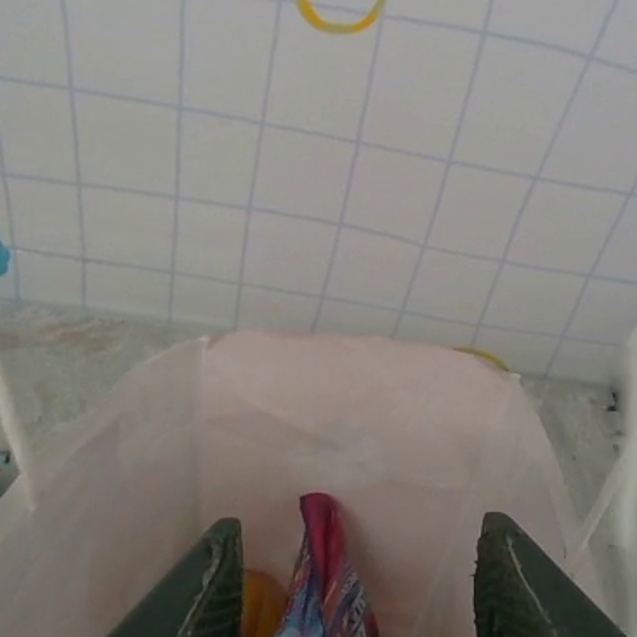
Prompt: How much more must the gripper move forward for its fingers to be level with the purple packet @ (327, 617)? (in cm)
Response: Approx. 9.8 cm.

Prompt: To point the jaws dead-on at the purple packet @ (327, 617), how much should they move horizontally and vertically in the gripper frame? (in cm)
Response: 1.1 cm to the left and 13.3 cm down.

